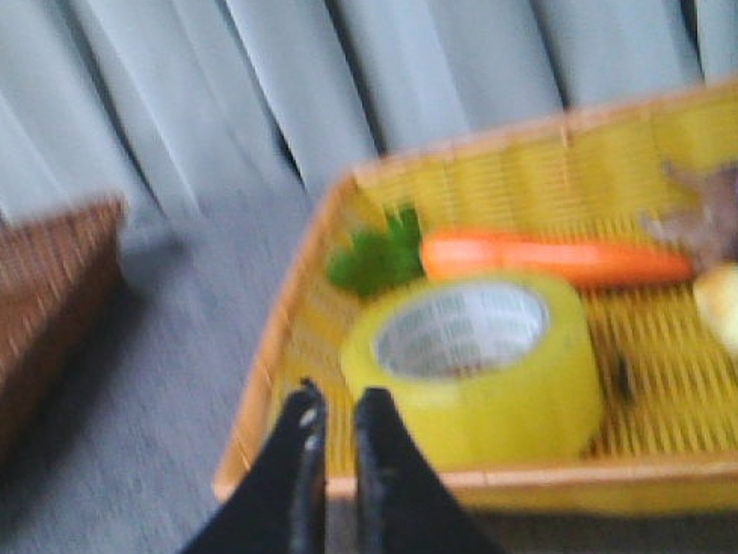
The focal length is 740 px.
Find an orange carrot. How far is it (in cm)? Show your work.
Position in the image: (453, 252)
Endpoints: (421, 252), (691, 266)
Size in the image = √((691 − 421)² + (266 − 252)²) = 270 px
True size ≈ 14.4 cm
Depth = focal length × true size ÷ size in the image = 740 × 14.4 ÷ 270 = 39.5 cm
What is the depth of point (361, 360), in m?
0.35
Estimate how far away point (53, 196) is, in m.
0.77
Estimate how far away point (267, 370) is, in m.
0.36
